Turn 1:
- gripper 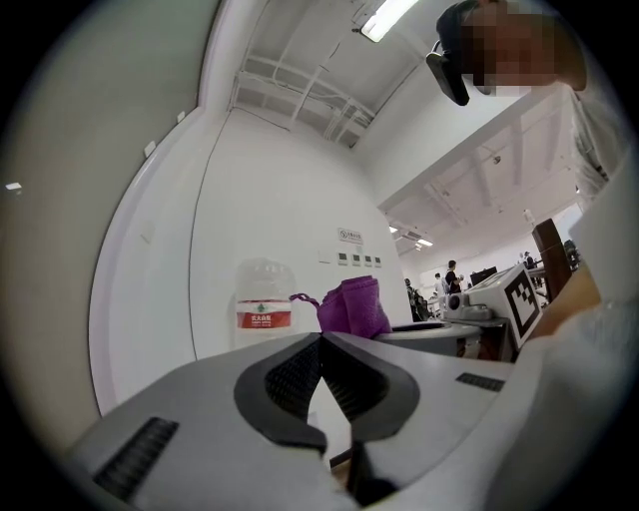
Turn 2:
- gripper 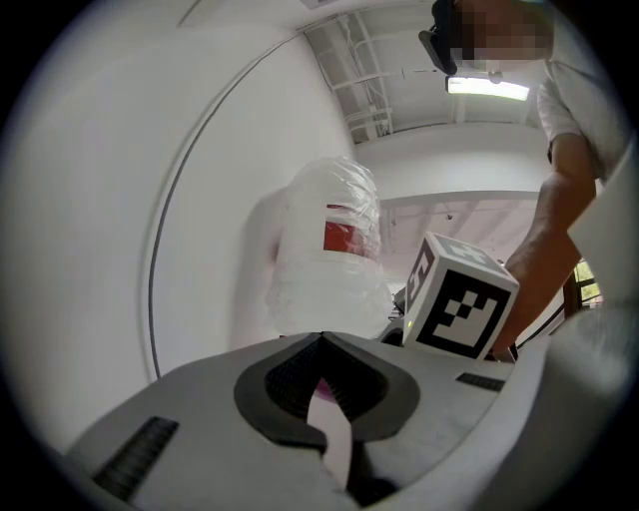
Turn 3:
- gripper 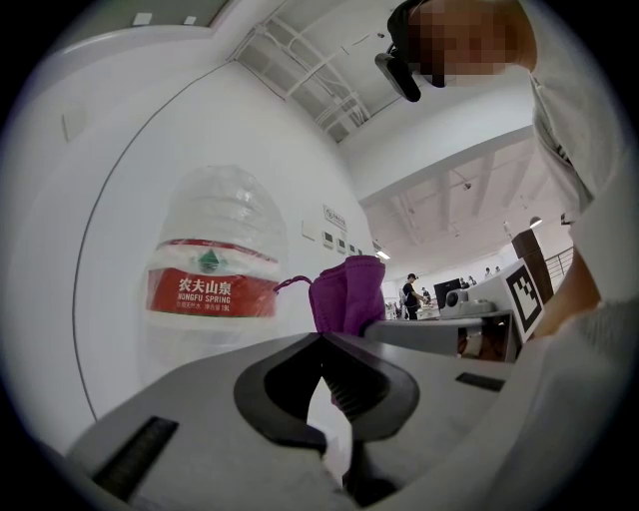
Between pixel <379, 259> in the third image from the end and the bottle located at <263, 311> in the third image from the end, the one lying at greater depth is pixel <379, 259> in the third image from the end.
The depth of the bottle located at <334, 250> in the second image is 27 cm.
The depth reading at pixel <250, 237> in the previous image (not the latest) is 32 cm.
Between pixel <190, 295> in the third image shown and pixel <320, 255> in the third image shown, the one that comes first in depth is pixel <190, 295> in the third image shown.
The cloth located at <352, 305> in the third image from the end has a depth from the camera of 13 cm.
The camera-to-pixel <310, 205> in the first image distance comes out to 113 cm.
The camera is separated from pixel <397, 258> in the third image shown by 549 cm.
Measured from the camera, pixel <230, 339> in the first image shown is 58 cm away.
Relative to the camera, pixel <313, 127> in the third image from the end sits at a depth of 172 cm.
